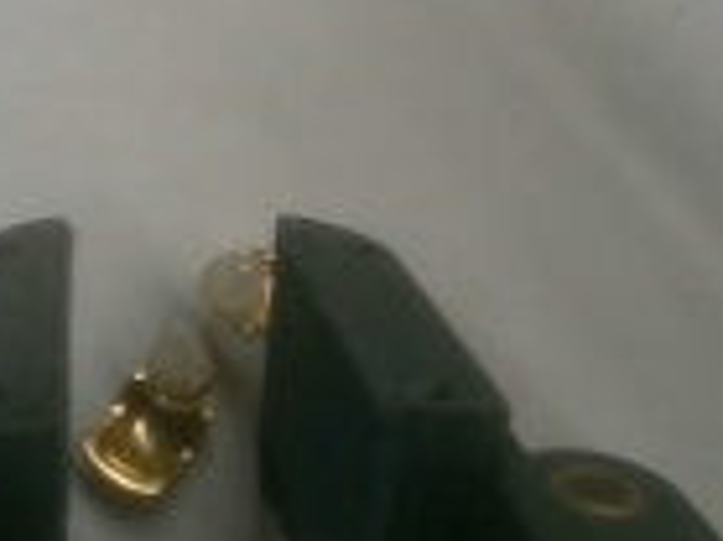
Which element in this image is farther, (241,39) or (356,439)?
(241,39)

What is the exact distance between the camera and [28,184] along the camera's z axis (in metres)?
0.117

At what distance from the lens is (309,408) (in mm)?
86

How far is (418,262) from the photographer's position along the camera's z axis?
123 millimetres

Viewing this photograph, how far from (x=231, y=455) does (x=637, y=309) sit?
44 mm

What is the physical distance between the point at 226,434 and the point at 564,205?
0.044m

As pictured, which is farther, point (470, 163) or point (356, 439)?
point (470, 163)

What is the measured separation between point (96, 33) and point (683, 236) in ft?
0.218

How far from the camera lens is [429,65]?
5.18 inches

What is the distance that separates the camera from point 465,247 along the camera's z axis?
124 mm

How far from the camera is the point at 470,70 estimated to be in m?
0.132

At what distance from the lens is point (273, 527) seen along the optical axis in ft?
0.359

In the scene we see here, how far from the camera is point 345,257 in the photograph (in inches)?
3.66

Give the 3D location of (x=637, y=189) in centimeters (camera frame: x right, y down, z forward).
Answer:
(2.8, -0.9, 13.1)

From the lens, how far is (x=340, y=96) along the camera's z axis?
12.8 cm

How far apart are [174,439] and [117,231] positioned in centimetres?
2.3

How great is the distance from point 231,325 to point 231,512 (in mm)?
19

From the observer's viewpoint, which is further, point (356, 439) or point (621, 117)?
point (621, 117)

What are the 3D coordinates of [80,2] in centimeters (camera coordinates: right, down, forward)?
(-3.2, -3.1, 12.6)

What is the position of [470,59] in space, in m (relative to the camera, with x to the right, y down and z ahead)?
(0.011, -0.024, 0.133)
